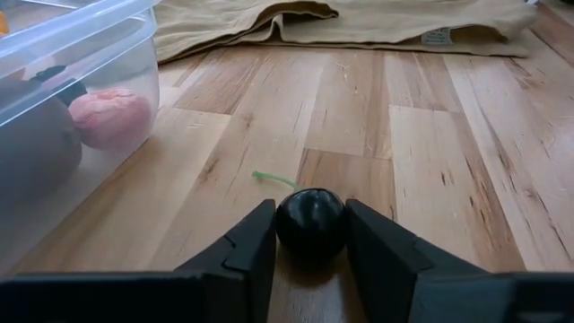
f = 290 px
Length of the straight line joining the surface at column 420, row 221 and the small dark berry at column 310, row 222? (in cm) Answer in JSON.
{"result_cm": 5.0}
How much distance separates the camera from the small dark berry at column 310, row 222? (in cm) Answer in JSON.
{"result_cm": 9.3}
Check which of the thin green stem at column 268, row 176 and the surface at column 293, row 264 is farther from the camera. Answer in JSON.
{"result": "thin green stem at column 268, row 176"}
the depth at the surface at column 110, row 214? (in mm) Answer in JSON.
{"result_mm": 115}
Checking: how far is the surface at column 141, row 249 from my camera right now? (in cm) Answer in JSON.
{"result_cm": 10.5}
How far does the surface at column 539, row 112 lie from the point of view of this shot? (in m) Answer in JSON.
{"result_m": 0.169}
